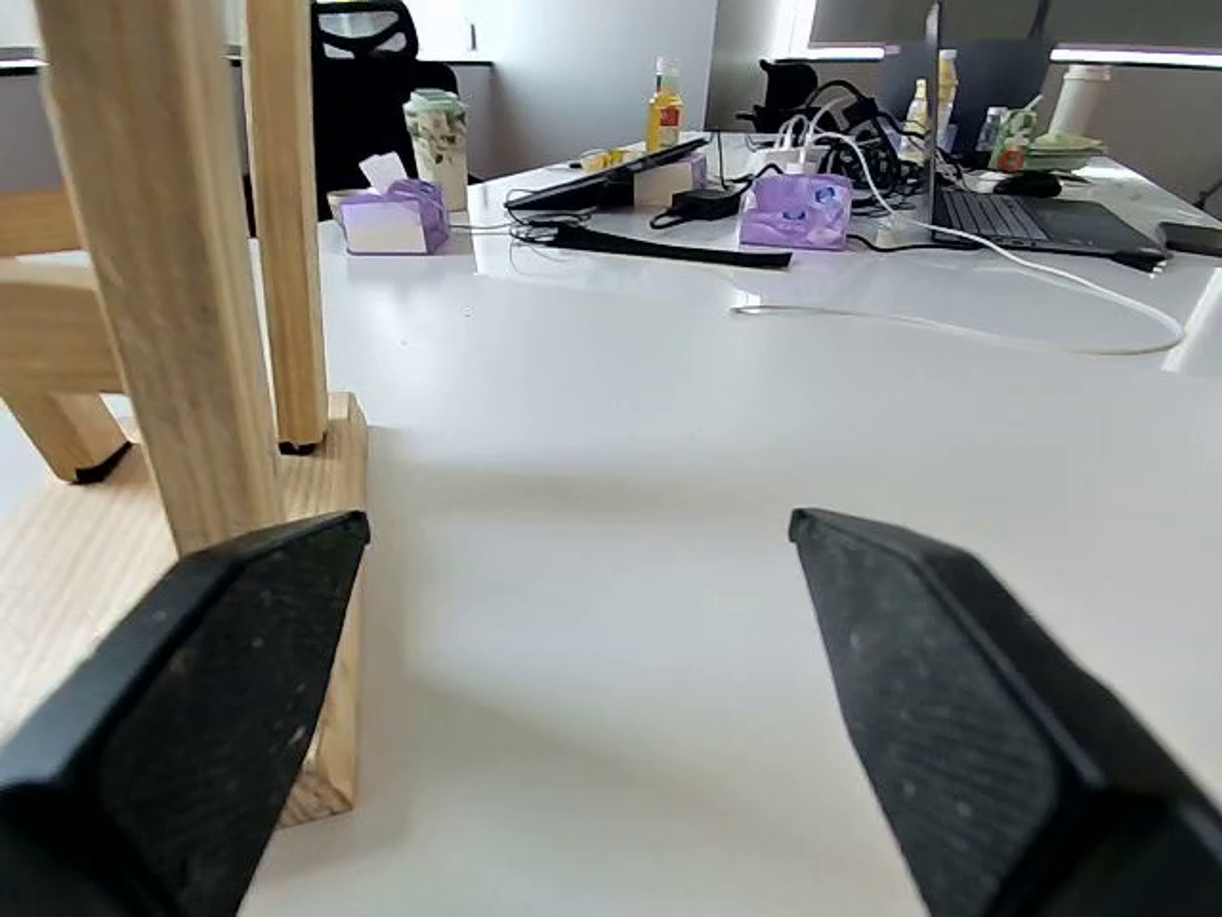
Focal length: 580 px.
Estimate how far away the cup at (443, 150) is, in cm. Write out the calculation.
Actual size ≈ 7.2 cm
Edges: (413, 150), (464, 150)
Size in the image = 464 − 413 = 51 px
Distance from the camera = focal length × actual size ÷ size in the image = 580 × 7.2 ÷ 51 = 81.9 cm
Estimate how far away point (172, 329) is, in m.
0.102
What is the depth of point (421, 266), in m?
0.625
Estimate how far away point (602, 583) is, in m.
0.238
